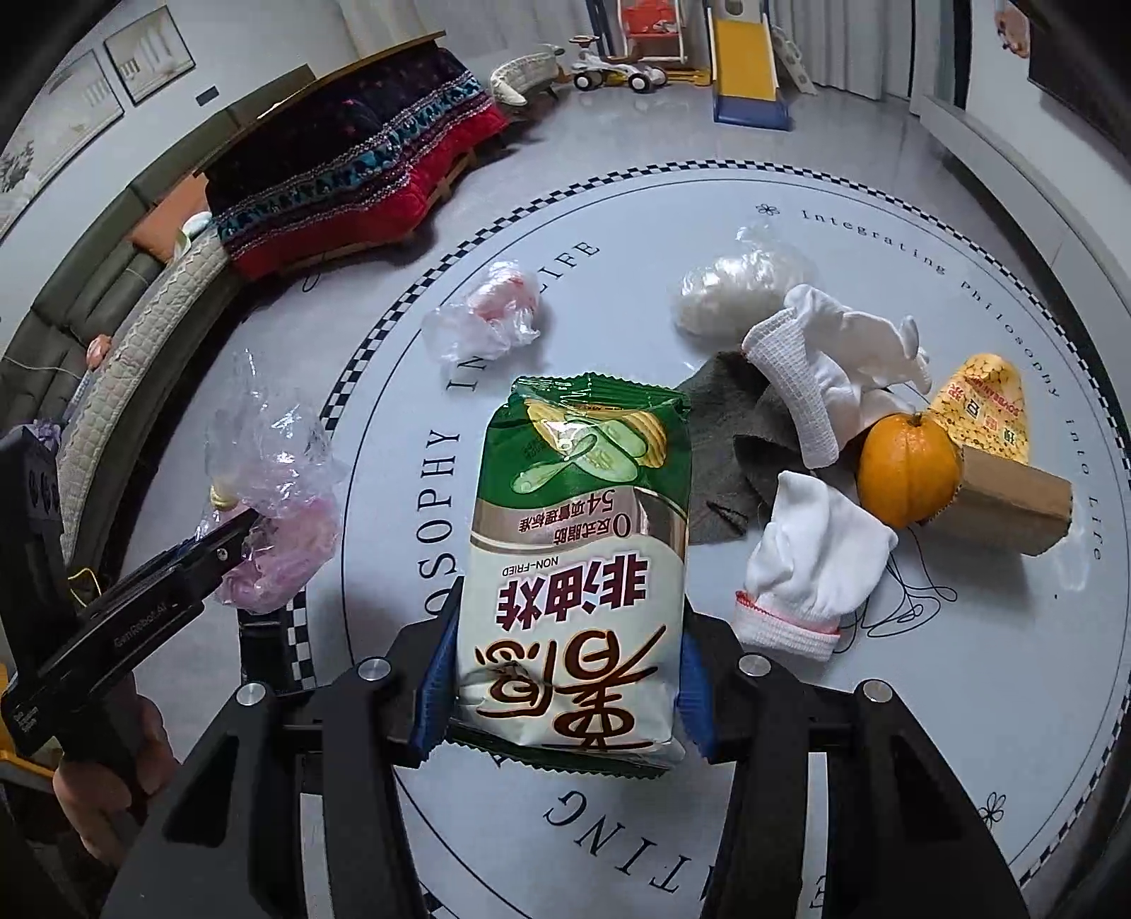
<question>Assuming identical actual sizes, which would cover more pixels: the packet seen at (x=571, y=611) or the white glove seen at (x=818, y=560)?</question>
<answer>The packet</answer>
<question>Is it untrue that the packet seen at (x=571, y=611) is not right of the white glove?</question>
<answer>No</answer>
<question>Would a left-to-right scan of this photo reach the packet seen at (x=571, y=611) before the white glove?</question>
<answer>Yes</answer>
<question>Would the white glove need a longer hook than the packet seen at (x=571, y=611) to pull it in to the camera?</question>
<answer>Yes</answer>
